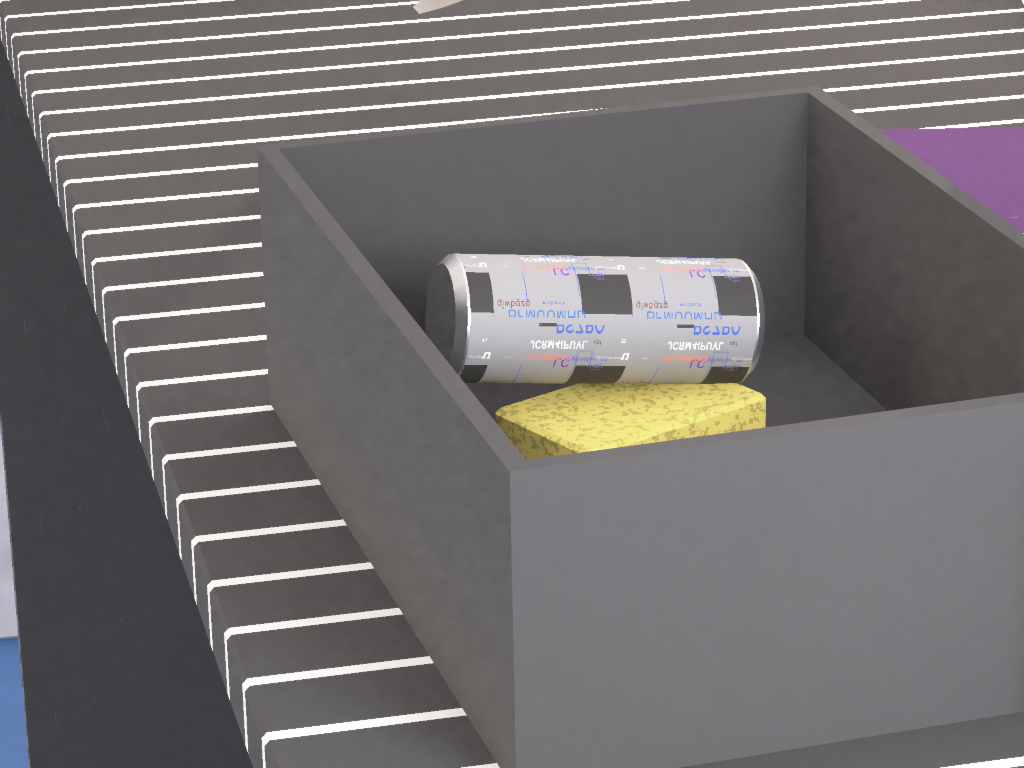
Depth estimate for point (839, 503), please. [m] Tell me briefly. The depth is 1.11 m.
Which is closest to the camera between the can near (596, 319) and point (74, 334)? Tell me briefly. I'd say the can near (596, 319).
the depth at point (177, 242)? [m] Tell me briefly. 1.66 m, roughly.
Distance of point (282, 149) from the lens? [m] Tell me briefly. Somewhere near 1.41 m.
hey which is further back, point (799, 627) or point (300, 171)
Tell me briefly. Point (300, 171) is further.
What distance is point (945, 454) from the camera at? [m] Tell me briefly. 1.12 m from the camera.
